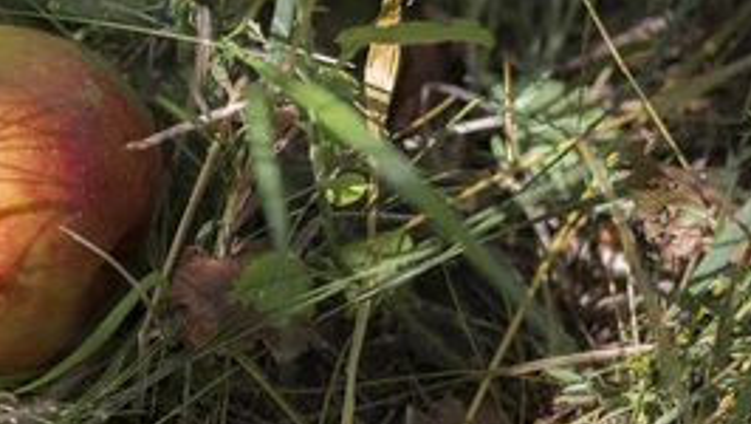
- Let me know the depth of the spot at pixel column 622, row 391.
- 0.553 m.
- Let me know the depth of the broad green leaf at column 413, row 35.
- 0.496 m.
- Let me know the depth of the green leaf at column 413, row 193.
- 0.451 m.
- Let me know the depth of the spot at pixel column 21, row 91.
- 0.535 m.
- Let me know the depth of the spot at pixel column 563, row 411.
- 0.560 m.
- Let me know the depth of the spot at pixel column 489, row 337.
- 0.590 m.
